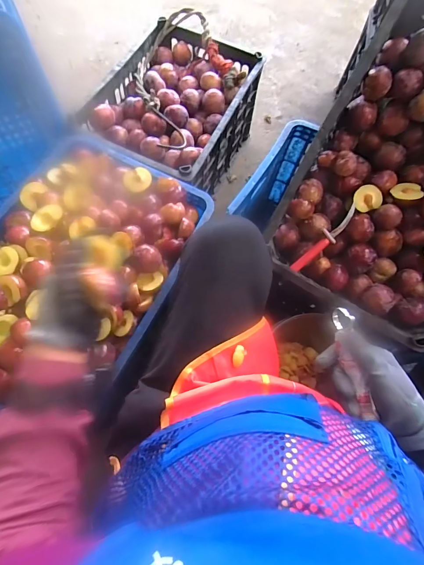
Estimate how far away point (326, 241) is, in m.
0.63
